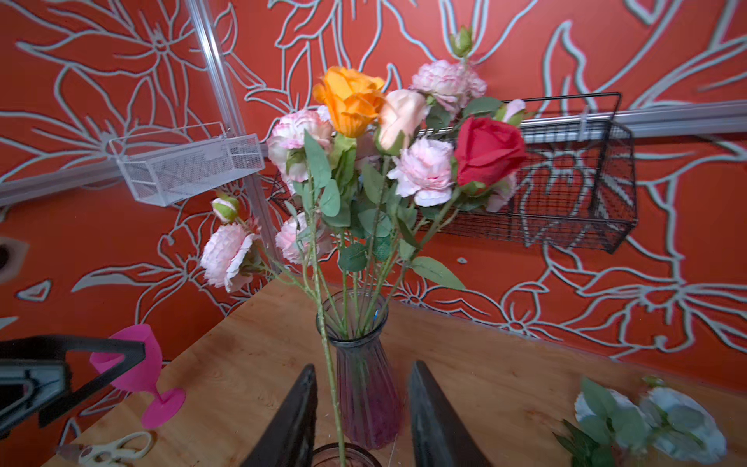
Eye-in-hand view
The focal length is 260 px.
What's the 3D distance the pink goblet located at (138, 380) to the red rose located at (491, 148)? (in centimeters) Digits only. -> 64.0
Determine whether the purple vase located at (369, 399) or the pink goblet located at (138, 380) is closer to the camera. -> purple vase
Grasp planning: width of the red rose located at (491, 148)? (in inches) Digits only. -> 2.1
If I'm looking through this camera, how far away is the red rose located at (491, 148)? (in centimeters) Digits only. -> 20.3
